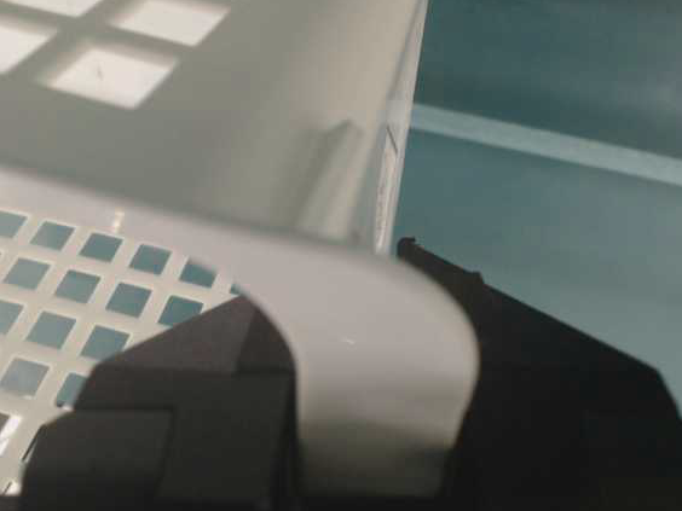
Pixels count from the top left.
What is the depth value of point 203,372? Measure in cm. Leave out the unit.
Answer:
9.5
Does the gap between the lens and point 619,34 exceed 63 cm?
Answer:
No.
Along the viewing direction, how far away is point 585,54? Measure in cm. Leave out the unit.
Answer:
30.3
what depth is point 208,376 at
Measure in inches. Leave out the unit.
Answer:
3.7
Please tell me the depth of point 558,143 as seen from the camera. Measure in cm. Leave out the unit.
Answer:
33.2
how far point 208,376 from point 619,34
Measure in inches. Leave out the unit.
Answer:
9.9
